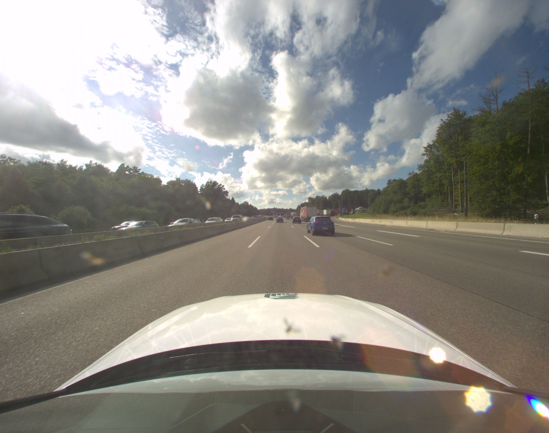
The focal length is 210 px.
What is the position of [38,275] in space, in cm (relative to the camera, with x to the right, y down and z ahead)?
(-587, 144, 502)

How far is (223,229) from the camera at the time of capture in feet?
71.4

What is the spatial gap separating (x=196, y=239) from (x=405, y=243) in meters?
12.9

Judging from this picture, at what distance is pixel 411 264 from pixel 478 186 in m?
41.5

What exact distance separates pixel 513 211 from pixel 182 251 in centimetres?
4983

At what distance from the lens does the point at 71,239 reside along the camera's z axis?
23.7ft

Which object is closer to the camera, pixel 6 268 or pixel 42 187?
pixel 6 268

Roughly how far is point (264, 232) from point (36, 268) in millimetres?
15433

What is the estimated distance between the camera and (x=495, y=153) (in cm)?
3617

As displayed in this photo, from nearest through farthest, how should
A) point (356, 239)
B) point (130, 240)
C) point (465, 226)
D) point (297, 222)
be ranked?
point (130, 240)
point (356, 239)
point (465, 226)
point (297, 222)

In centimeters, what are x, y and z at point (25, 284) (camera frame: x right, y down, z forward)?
(-575, 155, 468)

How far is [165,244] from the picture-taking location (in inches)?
418

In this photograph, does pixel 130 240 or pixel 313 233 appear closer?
pixel 130 240

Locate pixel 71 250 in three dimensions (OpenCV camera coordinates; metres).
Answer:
(-5.99, 1.01, 5.96)

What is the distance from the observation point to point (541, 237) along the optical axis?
11.3 meters

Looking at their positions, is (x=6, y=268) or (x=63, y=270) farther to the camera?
(x=63, y=270)

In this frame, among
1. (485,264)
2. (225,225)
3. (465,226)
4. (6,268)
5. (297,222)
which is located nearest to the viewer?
(6,268)

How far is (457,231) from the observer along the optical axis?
16.0 metres

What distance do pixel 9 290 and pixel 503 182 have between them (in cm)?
4887

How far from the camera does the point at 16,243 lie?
18.7ft

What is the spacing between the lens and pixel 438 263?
245 inches

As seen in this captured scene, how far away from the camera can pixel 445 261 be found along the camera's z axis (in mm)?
6560

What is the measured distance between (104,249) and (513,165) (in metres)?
49.5
